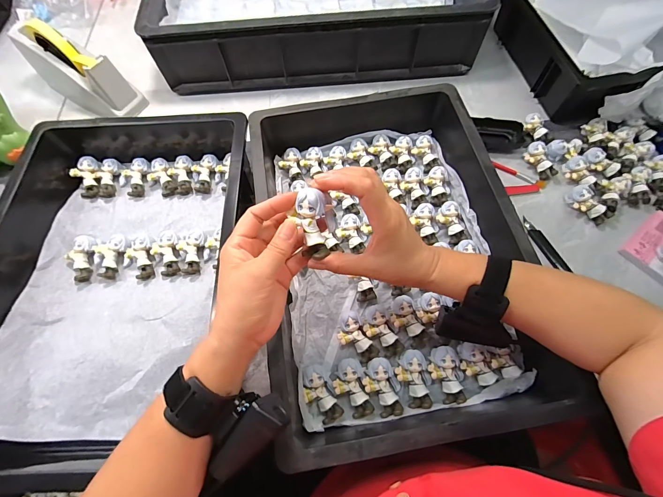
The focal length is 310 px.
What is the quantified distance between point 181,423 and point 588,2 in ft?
2.873

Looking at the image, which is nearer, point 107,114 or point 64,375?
point 64,375

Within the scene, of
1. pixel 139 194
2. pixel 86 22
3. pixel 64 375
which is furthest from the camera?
pixel 86 22

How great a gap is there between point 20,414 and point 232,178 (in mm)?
366

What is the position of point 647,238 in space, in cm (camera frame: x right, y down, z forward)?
(44.4, -1.4, 43.8)

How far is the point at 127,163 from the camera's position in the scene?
0.509 meters

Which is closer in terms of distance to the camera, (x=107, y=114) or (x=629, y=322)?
(x=629, y=322)

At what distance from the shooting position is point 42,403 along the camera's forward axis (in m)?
0.371

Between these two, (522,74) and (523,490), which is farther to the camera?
(522,74)

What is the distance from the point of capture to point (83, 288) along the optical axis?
0.439 m

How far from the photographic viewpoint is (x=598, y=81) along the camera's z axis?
49.4 centimetres

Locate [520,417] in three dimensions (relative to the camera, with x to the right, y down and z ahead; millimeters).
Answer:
(178, 159, 294)

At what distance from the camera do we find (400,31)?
0.525 m

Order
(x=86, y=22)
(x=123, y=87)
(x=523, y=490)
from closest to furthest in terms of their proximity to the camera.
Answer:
(x=523, y=490) < (x=123, y=87) < (x=86, y=22)

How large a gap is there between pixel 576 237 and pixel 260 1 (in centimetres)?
71.0

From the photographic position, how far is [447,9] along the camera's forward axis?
19.67 inches

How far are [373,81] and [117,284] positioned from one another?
565 mm

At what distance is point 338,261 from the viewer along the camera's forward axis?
0.284 metres

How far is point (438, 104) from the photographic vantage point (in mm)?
488

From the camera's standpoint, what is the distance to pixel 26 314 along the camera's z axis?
0.396 m

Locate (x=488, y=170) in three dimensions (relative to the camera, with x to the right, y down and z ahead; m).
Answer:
(0.206, -0.102, 0.407)

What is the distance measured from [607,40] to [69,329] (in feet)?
2.964

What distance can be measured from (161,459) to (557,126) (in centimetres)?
71.3
